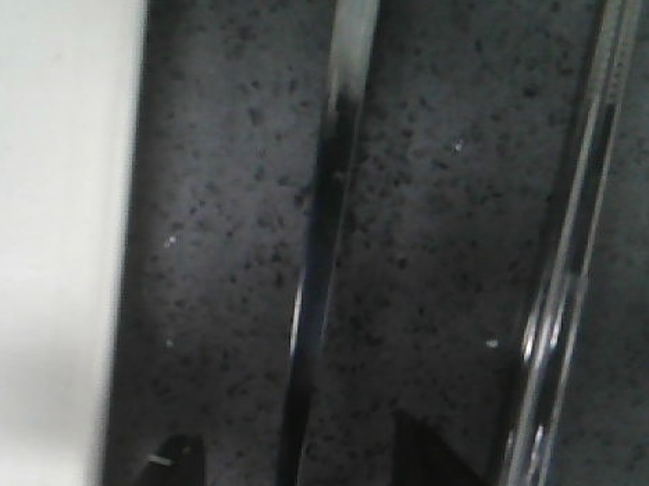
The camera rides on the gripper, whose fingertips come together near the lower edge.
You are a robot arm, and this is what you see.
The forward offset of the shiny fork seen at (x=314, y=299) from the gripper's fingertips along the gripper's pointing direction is 1.5 in.
